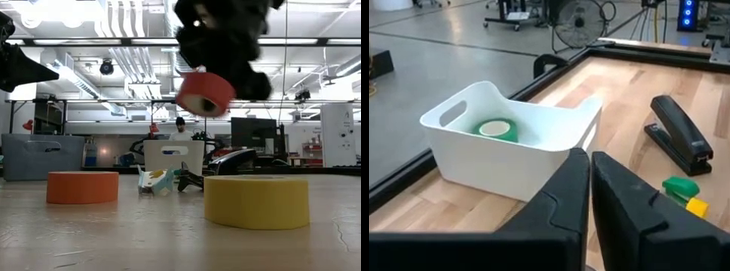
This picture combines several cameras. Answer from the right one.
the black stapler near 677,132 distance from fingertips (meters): 0.346
